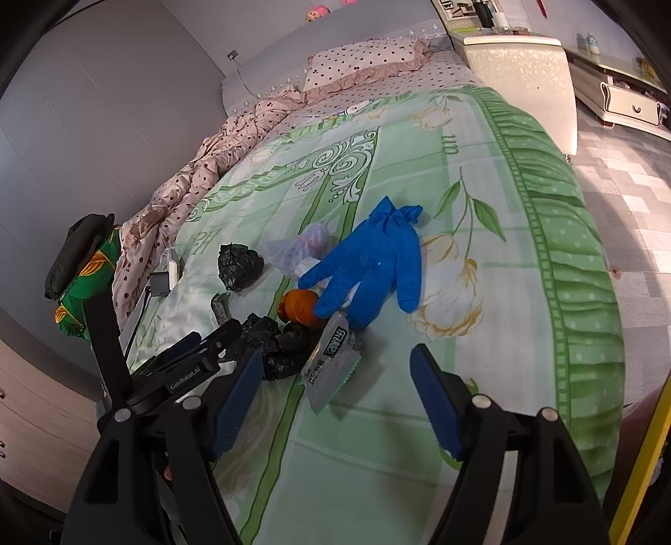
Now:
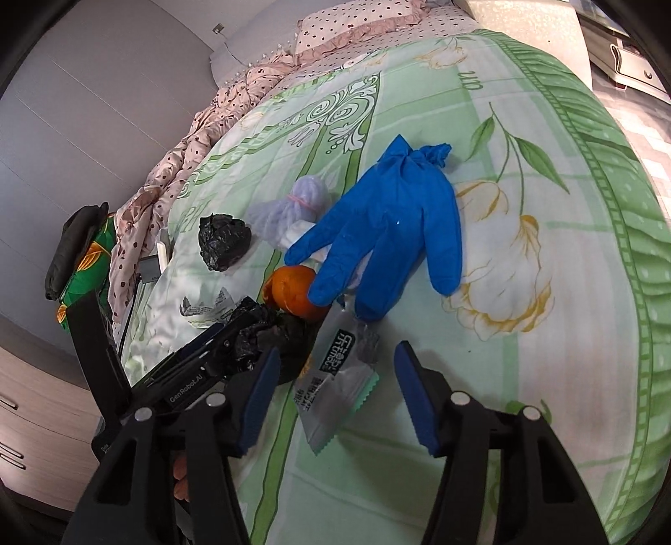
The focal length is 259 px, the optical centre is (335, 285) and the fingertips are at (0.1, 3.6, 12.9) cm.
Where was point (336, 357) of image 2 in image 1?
[334, 344]
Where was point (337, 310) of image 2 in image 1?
[336, 315]
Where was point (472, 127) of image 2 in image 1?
[443, 189]
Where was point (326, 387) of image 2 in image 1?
[326, 367]
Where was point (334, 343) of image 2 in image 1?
[334, 335]
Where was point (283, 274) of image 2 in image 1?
[295, 295]
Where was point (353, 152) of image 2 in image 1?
[351, 203]
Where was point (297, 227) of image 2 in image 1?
[306, 261]
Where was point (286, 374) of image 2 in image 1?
[296, 367]
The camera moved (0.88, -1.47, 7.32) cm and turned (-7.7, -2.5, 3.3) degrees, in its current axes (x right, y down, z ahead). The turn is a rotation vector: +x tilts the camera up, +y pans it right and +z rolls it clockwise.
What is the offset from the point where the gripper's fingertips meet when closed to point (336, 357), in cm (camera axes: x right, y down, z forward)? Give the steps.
Match in image 1: (334, 344)
Lens distortion: small
With the camera's turn undone = (334, 344) rotated by (7.7, 2.5, -3.3) degrees = (348, 308)
Parallax in y = 308 - 357 = -49 px
Pixels from centre = 308 - 285 = 23 px
Depth = (focal length · move down - pixels from centre · move ahead) / parallax = (259 · (-1.47) - 23 · 7.32) / (-49) = (-380.73 - 168.36) / (-49) = -549.09 / (-49) = 11.2 cm
Right of the camera = (x - centre x) · depth / focal length = (336 - 335) · 11.2 / 259 = 0.0 cm
Down from the camera = (y - centre y) · depth / focal length = (357 - 285) · 11.2 / 259 = 3.1 cm
From the fingertips = (right, down, depth) - fingertips = (0.0, 3.1, 11.2) - (0.1, 3.6, 12.9) = (-0.1, -0.5, -1.7) cm
If I closed now, would that point be between the fingertips? yes
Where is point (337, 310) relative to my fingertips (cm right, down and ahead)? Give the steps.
Match in image 1: (336, 315)
Lens distortion: small
With the camera's turn undone = (336, 315) rotated by (7.7, 2.5, -3.3) degrees = (348, 280)
Parallax in y = 280 - 310 = -30 px
Pixels from centre = 280 - 285 = -5 px
Depth = (focal length · move down - pixels from centre · move ahead) / parallax = (259 · (-1.47) - (-5) · 7.32) / (-30) = (-380.73 - (-36.6)) / (-30) = -344.13 / (-30) = 11.5 cm
Right of the camera = (x - centre x) · depth / focal length = (337 - 335) · 11.5 / 259 = 0.1 cm
Down from the camera = (y - centre y) · depth / focal length = (310 - 285) · 11.5 / 259 = 1.1 cm
From the fingertips = (right, down, depth) - fingertips = (0.1, 1.1, 11.5) - (0.1, 3.6, 12.9) = (0.0, -2.5, -1.4) cm
If I closed now, would that point be between the fingertips? no
